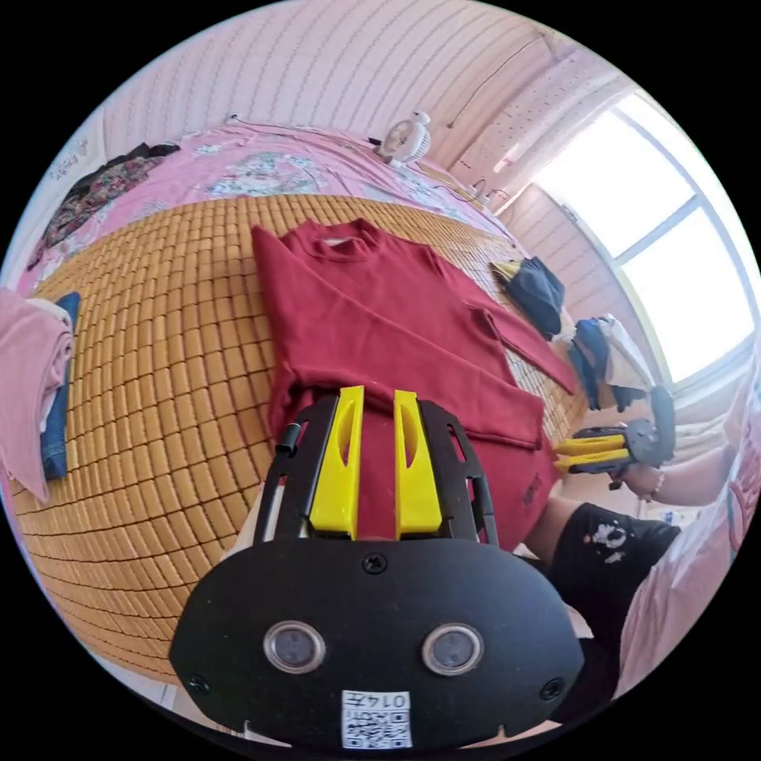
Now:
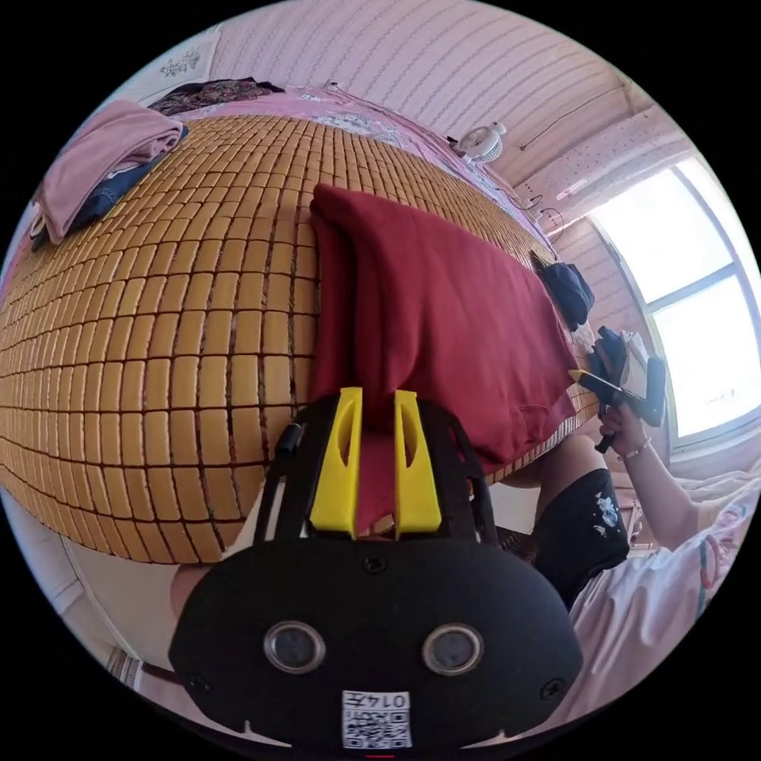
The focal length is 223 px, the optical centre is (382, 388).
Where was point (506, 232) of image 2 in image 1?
[459, 255]
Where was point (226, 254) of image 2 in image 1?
[209, 512]
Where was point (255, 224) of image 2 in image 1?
[210, 464]
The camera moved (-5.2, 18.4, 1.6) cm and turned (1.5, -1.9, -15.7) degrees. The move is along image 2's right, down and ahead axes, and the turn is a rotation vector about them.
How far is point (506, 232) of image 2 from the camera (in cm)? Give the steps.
In image 1: (459, 255)
Lens distortion: too large to triangulate
Depth by eye ≈ 49.5 cm
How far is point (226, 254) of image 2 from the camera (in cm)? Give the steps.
In image 1: (209, 512)
Lens distortion: too large to triangulate
Depth by eye ≈ 13.9 cm
